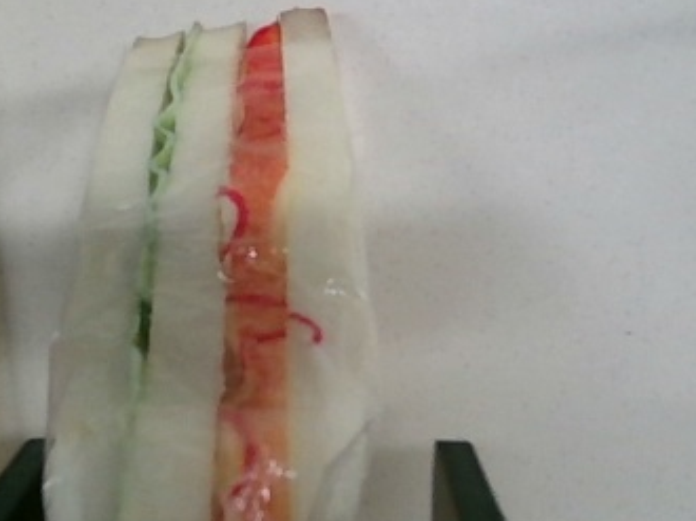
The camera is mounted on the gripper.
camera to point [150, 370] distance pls 13.0 centimeters
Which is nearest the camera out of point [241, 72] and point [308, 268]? Point [308, 268]
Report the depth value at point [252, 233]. 14.3 centimeters
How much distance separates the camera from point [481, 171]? 19.7 centimeters
